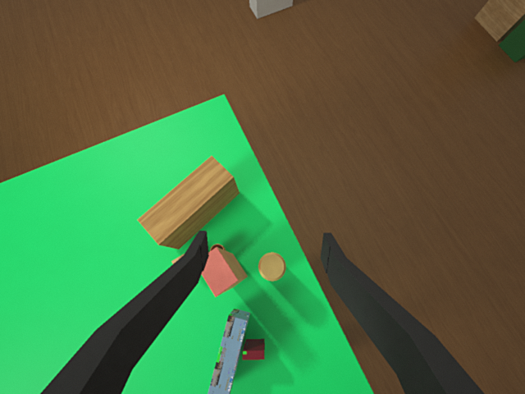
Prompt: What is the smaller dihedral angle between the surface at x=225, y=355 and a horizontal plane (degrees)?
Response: 0°

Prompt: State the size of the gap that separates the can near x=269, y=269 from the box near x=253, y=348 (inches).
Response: 5.1 inches

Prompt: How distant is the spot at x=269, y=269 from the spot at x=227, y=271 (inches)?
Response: 3.8 inches

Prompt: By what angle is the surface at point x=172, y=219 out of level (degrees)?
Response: 0°

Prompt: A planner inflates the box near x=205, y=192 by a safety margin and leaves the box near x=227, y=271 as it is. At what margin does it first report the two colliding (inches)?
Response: 3.8 inches

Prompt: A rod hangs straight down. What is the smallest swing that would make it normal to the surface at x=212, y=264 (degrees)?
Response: 0°

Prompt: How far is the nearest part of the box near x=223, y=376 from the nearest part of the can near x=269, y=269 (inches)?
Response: 3.4 inches

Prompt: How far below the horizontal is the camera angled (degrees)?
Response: 74°

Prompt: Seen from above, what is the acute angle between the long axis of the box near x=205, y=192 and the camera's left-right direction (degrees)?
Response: 45°

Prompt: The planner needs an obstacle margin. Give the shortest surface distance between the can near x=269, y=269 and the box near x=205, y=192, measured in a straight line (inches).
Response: 6.5 inches

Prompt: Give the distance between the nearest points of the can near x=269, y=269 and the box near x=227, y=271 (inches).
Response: 1.3 inches

